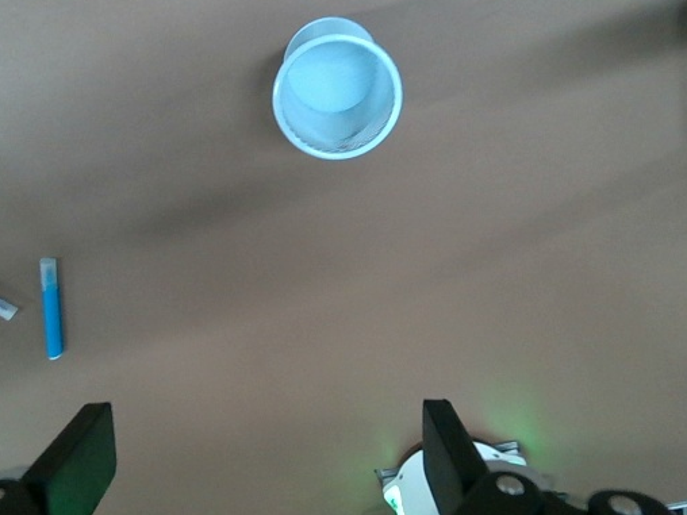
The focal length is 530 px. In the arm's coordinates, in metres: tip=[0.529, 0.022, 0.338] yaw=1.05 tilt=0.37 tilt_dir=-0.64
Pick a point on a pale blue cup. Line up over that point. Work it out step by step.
Pale blue cup: pixel (337, 88)
Spot straight below the gripper: (299, 146)
Error right in the picture: about 0.029 m
Error up in the picture: about 0.021 m
Picture right, in the arm's axes = (cos(yaw), sin(yaw)) = (cos(1.05), sin(1.05)) = (0.498, 0.867)
Picture up, in the arm's axes = (-sin(yaw), cos(yaw)) = (-0.867, 0.498)
Move = error right * picture right + error up * picture up = 0.029 * (0.498, 0.867) + 0.021 * (-0.867, 0.498) = (-0.004, 0.036) m
New position = tip + move = (0.529, 0.022) + (-0.004, 0.036) = (0.525, 0.058) m
Distance to move = sqrt((-0.004)^2 + 0.036^2) = 0.036 m
Lined up before the move (within 0.02 m)? 0.036 >= 0.02, so no
